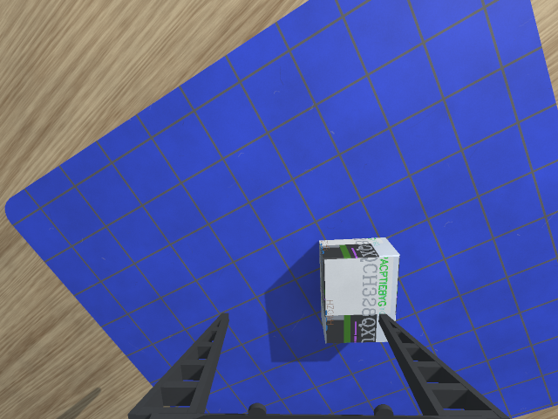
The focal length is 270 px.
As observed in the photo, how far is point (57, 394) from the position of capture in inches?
11.52

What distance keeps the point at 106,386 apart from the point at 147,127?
0.276 metres

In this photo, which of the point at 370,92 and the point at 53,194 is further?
the point at 53,194

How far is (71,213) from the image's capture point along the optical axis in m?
0.227

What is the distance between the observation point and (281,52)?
0.603ft

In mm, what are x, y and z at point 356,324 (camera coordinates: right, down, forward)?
(60, 89, 208)

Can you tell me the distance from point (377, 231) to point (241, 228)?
0.113 metres

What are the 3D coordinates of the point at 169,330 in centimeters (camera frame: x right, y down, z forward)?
(-10.6, 11.7, 25.9)

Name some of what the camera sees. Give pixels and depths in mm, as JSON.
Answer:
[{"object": "box", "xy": [357, 288], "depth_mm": 199}]

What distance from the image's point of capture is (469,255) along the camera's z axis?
222 millimetres

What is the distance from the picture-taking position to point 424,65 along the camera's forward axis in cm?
18.2

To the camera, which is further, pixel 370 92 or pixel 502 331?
pixel 502 331

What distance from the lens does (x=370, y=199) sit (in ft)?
0.694

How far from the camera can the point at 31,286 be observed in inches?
9.91

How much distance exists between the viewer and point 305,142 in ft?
0.659

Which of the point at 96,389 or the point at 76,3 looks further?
the point at 96,389

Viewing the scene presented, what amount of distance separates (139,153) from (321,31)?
15.9 cm

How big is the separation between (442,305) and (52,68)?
0.363 meters
